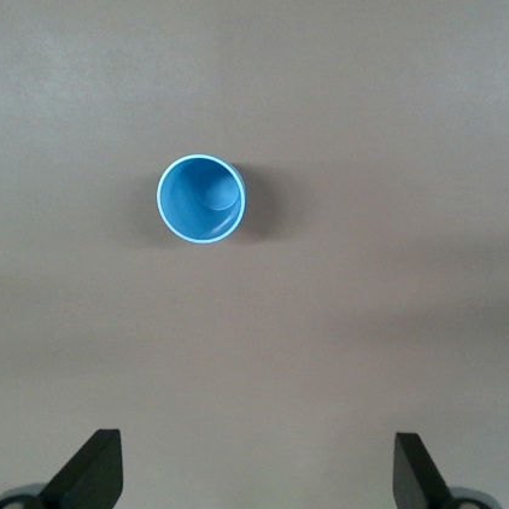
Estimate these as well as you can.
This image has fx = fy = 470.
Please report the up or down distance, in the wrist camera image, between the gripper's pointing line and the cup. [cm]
Up by 10.7cm

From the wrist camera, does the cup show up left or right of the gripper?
Left

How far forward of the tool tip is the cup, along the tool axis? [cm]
36.5cm

